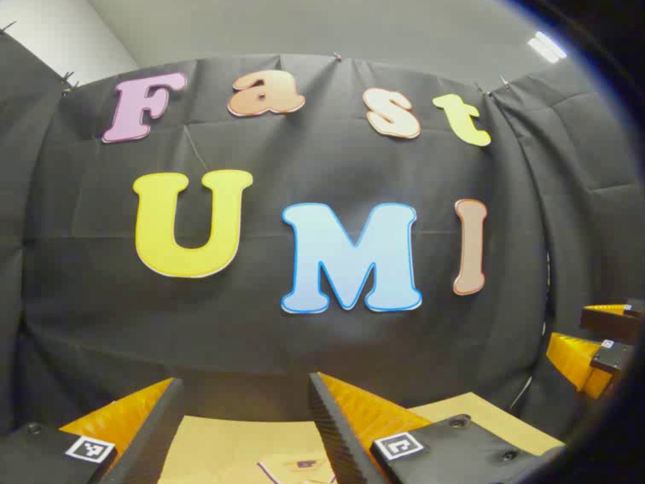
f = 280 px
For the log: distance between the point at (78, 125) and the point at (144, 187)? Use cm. 62.4 cm
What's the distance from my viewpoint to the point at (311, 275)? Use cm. 72.5 cm
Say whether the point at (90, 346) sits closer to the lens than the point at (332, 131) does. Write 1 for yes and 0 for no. 1
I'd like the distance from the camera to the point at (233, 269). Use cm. 70.3 cm
